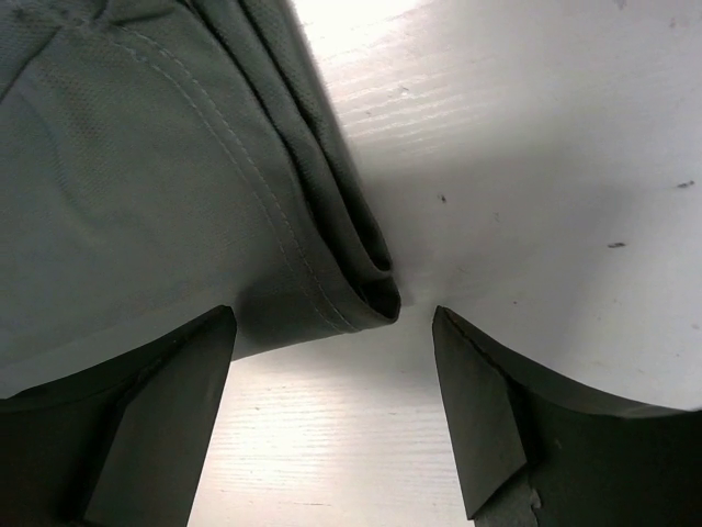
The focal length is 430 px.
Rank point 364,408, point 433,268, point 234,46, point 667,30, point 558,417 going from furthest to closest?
1. point 364,408
2. point 433,268
3. point 234,46
4. point 667,30
5. point 558,417

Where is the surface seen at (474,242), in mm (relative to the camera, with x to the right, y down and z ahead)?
(38, -9, 133)

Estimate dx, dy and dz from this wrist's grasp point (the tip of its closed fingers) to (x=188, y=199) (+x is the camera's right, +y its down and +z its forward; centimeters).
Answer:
(-5.1, -4.2, 0.2)

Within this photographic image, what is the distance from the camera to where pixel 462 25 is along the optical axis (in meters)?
0.103

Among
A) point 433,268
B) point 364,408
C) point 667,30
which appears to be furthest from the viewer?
point 364,408

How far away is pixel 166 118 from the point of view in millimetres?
135

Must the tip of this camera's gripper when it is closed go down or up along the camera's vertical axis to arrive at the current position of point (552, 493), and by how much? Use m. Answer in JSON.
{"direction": "down", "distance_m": 0.018}

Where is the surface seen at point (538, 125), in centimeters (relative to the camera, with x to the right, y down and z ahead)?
(4.8, -3.7, 11.1)

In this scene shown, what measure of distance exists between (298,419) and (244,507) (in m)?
0.109

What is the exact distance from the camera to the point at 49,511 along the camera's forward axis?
0.063m

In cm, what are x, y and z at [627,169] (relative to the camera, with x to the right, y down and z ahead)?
(7.2, -2.6, 11.1)

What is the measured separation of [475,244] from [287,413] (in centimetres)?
12.4

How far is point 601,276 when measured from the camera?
12.9 cm

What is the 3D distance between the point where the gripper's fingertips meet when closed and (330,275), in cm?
1.6

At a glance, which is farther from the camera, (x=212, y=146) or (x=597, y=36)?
(x=212, y=146)

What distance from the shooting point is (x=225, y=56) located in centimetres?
11.7

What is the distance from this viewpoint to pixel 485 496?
0.307ft

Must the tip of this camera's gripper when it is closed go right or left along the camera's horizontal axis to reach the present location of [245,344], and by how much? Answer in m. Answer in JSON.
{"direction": "left", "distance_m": 0.039}

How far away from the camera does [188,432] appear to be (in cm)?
10.8

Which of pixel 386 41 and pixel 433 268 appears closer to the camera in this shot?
pixel 386 41

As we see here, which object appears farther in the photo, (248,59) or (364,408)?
(364,408)

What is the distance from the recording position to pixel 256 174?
0.444ft

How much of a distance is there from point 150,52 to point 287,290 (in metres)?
0.087

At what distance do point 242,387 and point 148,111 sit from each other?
0.124m

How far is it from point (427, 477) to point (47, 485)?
179 millimetres

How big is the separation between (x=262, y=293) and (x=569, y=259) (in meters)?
0.107

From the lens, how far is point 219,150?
0.136 metres
